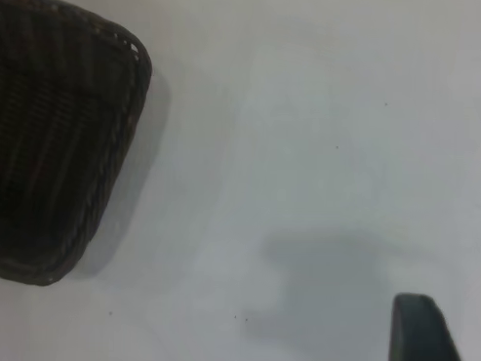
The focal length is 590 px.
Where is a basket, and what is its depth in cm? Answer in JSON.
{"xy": [59, 76], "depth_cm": 50.2}
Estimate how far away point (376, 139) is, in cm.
54.0
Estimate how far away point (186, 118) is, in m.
0.530
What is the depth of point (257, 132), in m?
0.533
